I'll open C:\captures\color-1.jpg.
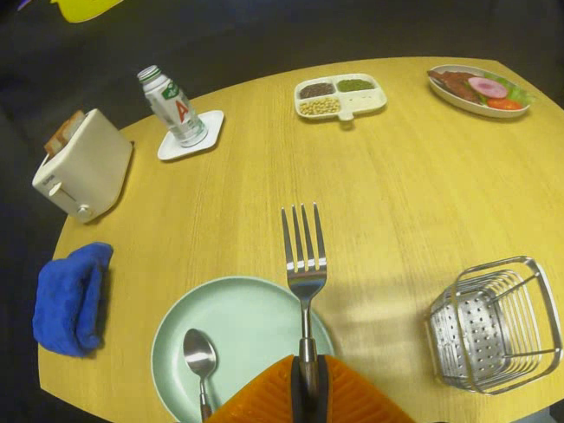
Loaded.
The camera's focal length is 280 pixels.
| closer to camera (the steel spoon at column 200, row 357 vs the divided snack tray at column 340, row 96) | The steel spoon. |
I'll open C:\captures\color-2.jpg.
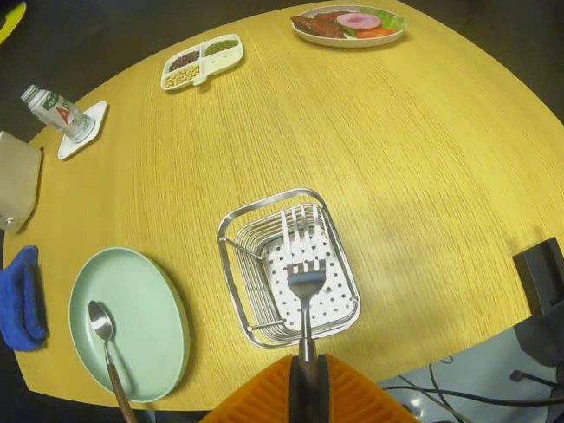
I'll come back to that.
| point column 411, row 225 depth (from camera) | 25.8 cm. |
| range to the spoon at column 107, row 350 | 26.7 cm. |
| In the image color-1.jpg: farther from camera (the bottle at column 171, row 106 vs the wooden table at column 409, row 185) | The bottle. |
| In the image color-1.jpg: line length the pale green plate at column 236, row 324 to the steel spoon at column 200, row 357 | 6.2 cm. |
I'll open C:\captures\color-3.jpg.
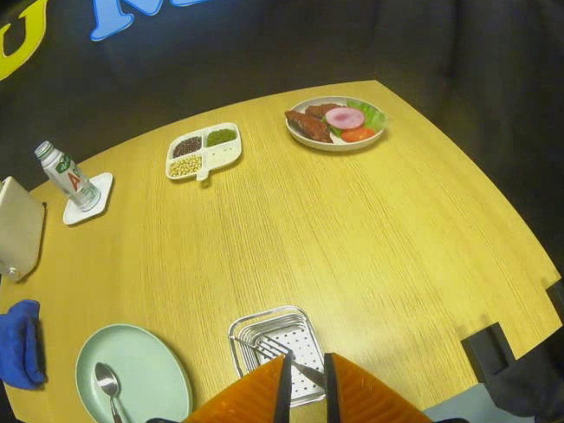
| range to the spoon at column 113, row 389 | 26.2 cm. |
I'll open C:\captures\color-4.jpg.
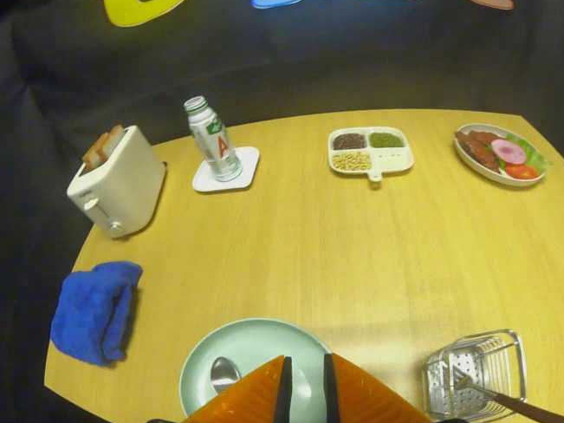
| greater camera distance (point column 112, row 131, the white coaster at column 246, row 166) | The white coaster at column 246, row 166. |
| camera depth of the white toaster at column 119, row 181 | 39.3 cm. |
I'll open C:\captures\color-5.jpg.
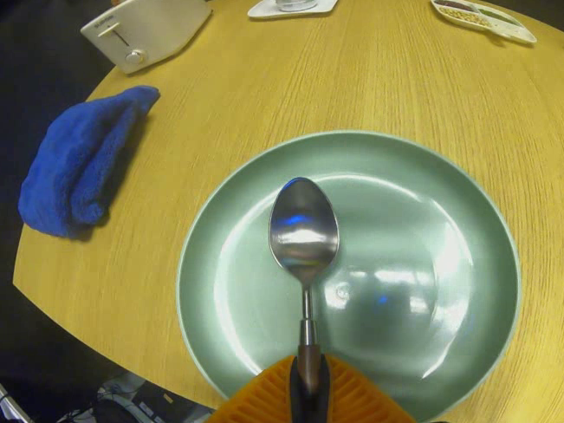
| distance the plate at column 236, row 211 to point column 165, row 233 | 7.9 cm. |
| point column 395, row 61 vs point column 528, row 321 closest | Point column 528, row 321. |
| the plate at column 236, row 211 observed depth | 19.4 cm. |
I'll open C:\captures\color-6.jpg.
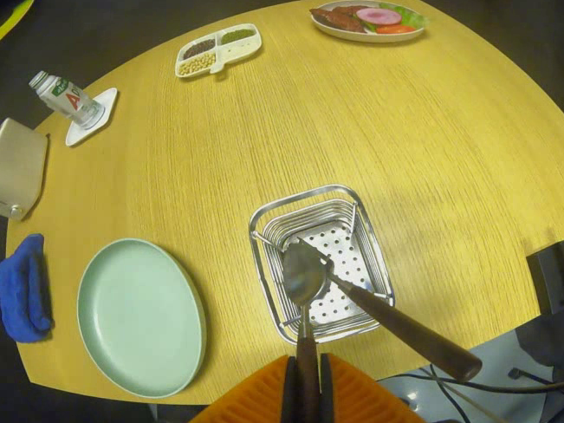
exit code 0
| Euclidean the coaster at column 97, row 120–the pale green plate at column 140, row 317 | 43.7 cm. |
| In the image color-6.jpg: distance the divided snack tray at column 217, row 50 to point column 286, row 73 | 17.1 cm. |
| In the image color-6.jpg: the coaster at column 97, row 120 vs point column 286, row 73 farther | The coaster at column 97, row 120. |
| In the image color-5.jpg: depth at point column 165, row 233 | 22.8 cm. |
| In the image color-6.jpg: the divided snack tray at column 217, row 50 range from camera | 41.9 cm. |
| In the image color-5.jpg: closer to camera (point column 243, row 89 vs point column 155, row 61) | Point column 243, row 89. |
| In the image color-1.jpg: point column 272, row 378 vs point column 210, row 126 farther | Point column 210, row 126. |
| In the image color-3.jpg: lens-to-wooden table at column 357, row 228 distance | 40.5 cm. |
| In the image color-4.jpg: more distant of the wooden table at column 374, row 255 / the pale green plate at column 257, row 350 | The wooden table. |
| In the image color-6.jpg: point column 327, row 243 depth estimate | 27.1 cm. |
